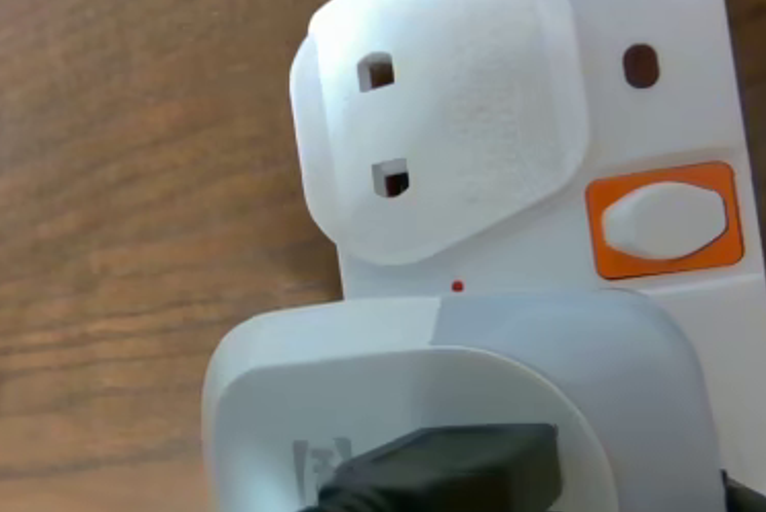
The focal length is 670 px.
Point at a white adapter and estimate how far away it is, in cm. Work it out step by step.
Position in the image: (516, 110)
Edge pixels: (222, 344), (763, 267)
Size in the image = √((763 - 222)² + (344 - 267)²) = 546 px
Physical size ≈ 8.2 cm
Distance from the camera = focal length · physical size / size in the image = 670 · 8.2 / 546 = 10.1 cm
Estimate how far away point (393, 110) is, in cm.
11.2
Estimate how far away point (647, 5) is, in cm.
9.9
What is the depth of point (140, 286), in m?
0.173
